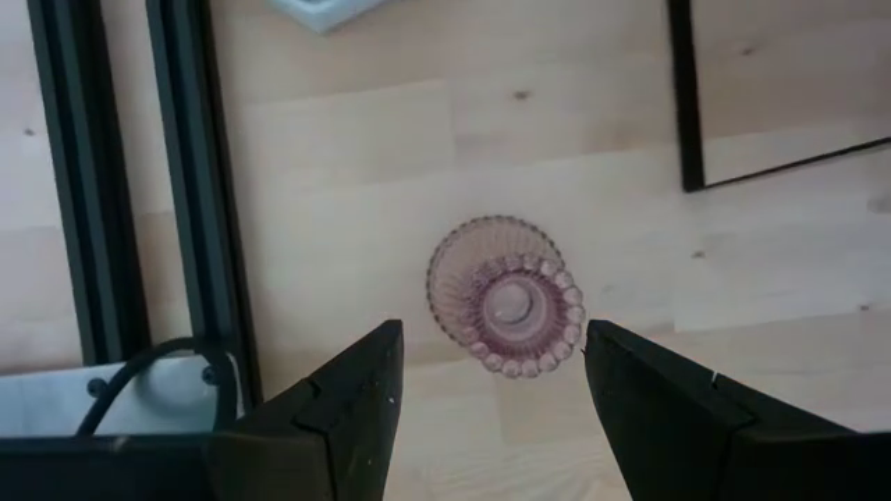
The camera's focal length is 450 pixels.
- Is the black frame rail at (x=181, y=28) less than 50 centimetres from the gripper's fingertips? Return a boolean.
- True
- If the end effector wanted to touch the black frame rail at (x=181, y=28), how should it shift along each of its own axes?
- Left: 13.7 centimetres, then up: 8.5 centimetres, then forward: 13.8 centimetres
